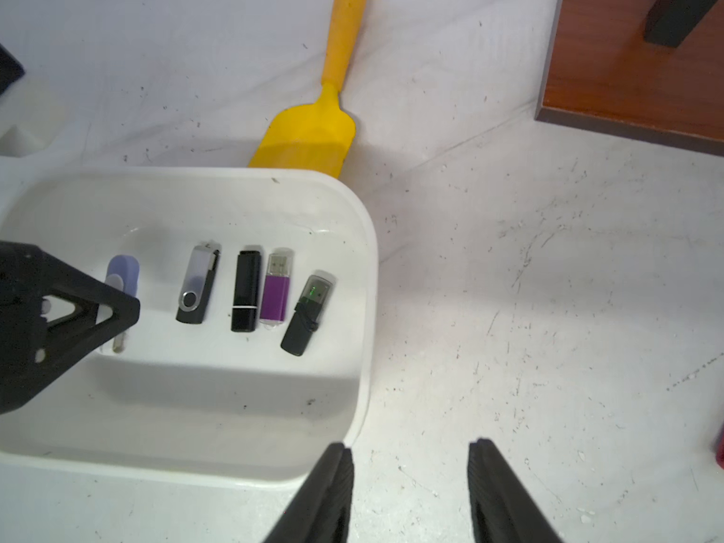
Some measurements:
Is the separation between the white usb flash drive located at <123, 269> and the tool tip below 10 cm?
no
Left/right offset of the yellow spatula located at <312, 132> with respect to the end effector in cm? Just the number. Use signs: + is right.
-7.7
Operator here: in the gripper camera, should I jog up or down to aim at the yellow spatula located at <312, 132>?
up
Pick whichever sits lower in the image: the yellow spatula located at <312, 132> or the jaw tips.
the jaw tips
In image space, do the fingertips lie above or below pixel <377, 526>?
above
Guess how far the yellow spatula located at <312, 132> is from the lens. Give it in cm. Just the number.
25.2
